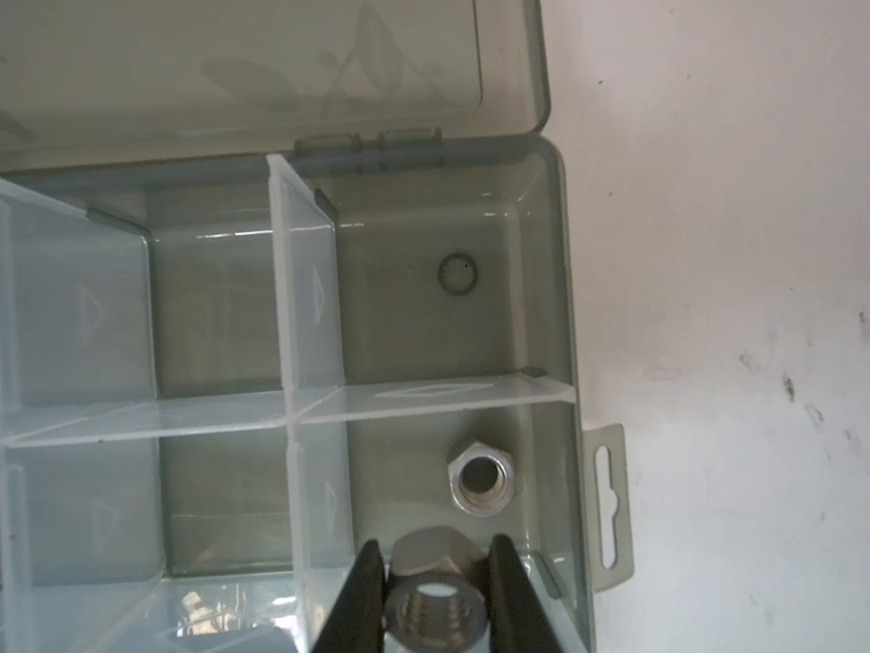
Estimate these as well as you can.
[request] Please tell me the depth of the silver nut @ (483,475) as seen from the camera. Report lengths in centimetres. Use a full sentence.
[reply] Along the camera's viewing axis, the silver nut @ (483,475) is 14.9 centimeters out.
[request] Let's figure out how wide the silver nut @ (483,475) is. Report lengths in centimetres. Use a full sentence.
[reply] The silver nut @ (483,475) measures 2.4 centimeters across.
